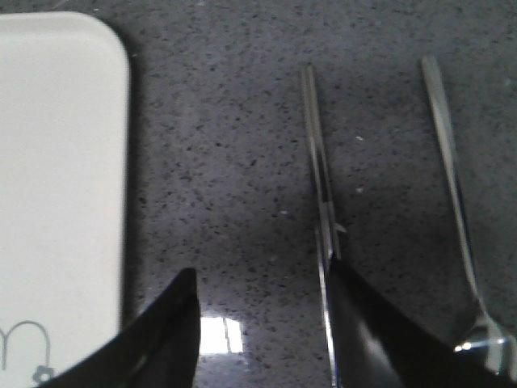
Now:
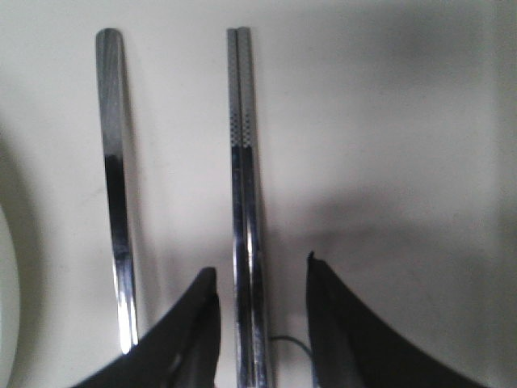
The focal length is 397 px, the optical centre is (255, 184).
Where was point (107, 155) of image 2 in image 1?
out of view
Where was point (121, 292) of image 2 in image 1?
out of view
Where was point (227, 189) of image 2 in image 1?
out of view
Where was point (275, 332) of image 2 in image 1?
out of view
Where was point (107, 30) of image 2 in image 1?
out of view
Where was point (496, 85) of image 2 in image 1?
[120, 159]
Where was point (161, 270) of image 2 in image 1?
out of view
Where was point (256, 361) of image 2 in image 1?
out of view
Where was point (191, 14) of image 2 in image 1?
out of view
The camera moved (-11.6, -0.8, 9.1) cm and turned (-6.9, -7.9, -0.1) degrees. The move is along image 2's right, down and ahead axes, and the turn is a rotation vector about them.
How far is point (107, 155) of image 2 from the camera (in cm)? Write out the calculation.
Match in image 1: out of view, so can't triangulate
Depth ~ 14.3 cm
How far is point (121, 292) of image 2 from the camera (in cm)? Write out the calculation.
Match in image 1: out of view, so can't triangulate
Depth ~ 14.4 cm
